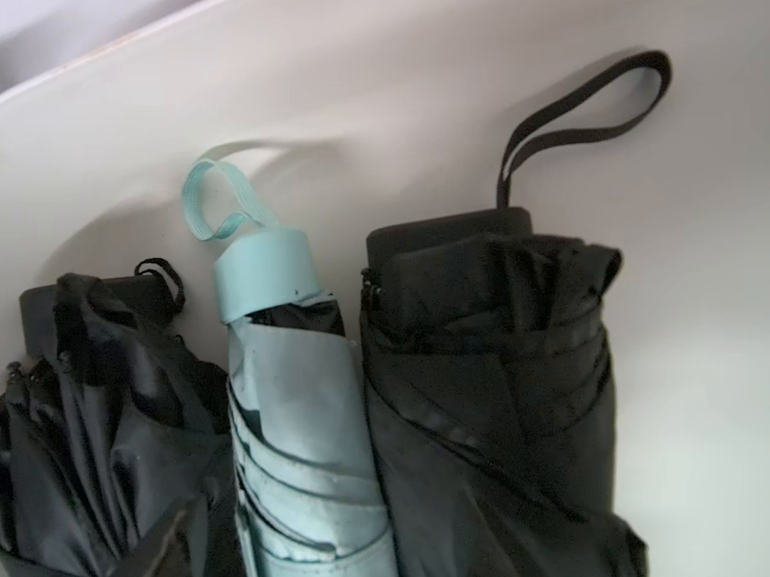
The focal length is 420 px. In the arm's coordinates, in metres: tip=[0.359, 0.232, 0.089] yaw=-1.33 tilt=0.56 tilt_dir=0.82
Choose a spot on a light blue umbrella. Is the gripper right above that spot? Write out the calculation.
Light blue umbrella: pixel (316, 539)
Spot straight below the gripper: (358, 465)
Error right in the picture ≈ -0.011 m
Error up in the picture ≈ -0.018 m
Picture right, in the arm's axes = (cos(yaw), sin(yaw)) = (cos(-1.33), sin(-1.33)) = (0.238, -0.971)
Picture up, in the arm's axes = (-sin(yaw), cos(yaw)) = (0.971, 0.238)
Move = error right · picture right + error up · picture up = -0.011 · (0.238, -0.971) + (-0.018) · (0.971, 0.238) = (-0.020, 0.006) m
New position = tip + move = (0.359, 0.232) + (-0.020, 0.006) = (0.339, 0.238) m
Length of the move = √((-0.020)² + 0.006²) = 0.021 m
Lined up (within 0.02 m)? 0.021 ≥ 0.02, so no
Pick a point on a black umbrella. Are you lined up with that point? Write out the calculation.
Black umbrella: pixel (483, 336)
Spot straight below the gripper: (358, 465)
Error right in the picture ≈ 0.033 m
Error up in the picture ≈ 0.037 m
Picture right, in the arm's axes = (cos(yaw), sin(yaw)) = (cos(-1.33), sin(-1.33)) = (0.238, -0.971)
Picture up, in the arm's axes = (-sin(yaw), cos(yaw)) = (0.971, 0.238)
Move = error right · picture right + error up · picture up = 0.033 · (0.238, -0.971) + 0.037 · (0.971, 0.238) = (0.044, -0.023) m
New position = tip + move = (0.359, 0.232) + (0.044, -0.023) = (0.403, 0.209) m
Length of the move = √(0.044² + (-0.023)²) = 0.050 m
Lined up (within 0.02 m)? 0.050 ≥ 0.02, so no
